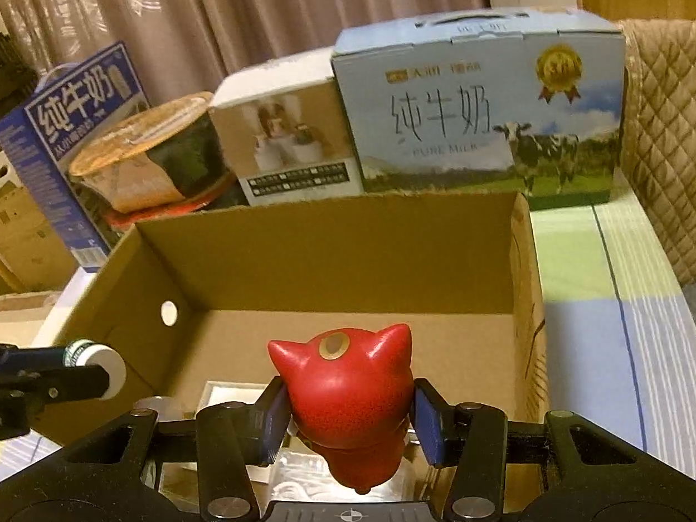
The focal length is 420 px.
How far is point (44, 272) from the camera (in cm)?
107.3
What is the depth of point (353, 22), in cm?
109.3
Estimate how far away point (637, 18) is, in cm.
33.9
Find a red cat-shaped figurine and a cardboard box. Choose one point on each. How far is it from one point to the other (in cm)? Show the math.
Red cat-shaped figurine: pixel (350, 380), depth ~ 11.7 cm
Cardboard box: pixel (501, 99), depth ~ 32.8 cm
Offset in the image plane ~ 23.6 cm
Depth offset = 32.8 - 11.7 = 21.1 cm
Straight-line distance = sqrt(offset in the image plane**2 + depth offset**2) = sqrt(23.6**2 + 21.1**2) = 31.7 cm
